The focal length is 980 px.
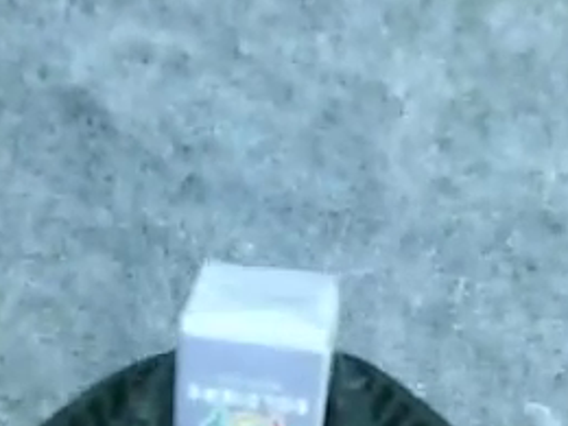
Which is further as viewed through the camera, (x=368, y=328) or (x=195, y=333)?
(x=368, y=328)

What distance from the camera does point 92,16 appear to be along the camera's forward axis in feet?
0.503

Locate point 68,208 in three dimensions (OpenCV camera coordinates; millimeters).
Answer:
(-35, -1, 159)

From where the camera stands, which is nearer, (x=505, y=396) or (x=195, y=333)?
(x=195, y=333)

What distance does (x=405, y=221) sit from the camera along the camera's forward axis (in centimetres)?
15.6

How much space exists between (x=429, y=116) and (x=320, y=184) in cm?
2.0

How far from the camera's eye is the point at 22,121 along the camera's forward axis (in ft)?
0.515

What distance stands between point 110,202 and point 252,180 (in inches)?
0.91

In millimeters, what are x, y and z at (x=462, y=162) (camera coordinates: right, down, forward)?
(28, -8, 154)

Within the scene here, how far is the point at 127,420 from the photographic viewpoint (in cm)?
11.3

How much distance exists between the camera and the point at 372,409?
0.118 meters

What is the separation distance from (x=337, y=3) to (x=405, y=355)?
0.057m

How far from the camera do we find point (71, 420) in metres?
0.113

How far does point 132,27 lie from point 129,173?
23 millimetres

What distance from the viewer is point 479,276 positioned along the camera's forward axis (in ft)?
0.514

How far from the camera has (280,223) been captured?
0.157m

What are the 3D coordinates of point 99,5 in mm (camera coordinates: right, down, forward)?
(-29, -32, 153)

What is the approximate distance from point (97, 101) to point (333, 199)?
0.132 ft

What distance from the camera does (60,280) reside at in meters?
0.161

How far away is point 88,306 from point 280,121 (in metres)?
0.044

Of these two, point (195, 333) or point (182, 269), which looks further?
point (182, 269)
